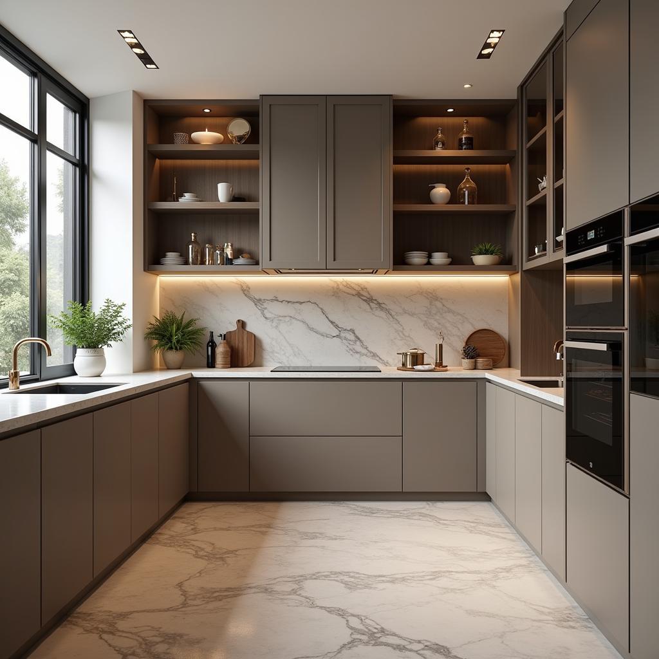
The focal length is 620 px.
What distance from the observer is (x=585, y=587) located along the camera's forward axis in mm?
2311

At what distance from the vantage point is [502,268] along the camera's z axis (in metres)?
4.14

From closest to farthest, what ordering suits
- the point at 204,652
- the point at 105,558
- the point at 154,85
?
the point at 204,652, the point at 105,558, the point at 154,85

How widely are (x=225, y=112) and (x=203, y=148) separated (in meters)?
0.38

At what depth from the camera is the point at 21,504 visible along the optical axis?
1.93 m

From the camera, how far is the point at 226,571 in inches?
110

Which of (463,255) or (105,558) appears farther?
(463,255)

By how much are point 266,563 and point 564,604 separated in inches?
51.6

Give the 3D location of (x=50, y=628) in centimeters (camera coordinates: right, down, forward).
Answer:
(-101, 108, 222)

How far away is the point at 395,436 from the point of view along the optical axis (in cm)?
391

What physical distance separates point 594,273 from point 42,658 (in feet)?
7.65

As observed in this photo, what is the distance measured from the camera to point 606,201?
221cm

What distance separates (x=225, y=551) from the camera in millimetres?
3064

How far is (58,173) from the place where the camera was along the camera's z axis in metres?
3.72

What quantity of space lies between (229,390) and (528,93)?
2.61 m

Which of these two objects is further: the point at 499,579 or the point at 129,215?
the point at 129,215

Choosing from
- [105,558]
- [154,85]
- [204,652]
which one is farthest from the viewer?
[154,85]

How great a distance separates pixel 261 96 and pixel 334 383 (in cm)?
194

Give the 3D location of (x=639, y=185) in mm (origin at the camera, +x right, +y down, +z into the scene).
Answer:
(974, -454, 1937)

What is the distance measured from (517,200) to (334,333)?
5.14 feet

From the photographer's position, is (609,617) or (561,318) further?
(561,318)

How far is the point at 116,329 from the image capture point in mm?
3908

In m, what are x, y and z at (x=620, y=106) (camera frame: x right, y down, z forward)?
(1.00, -0.77, 2.12)
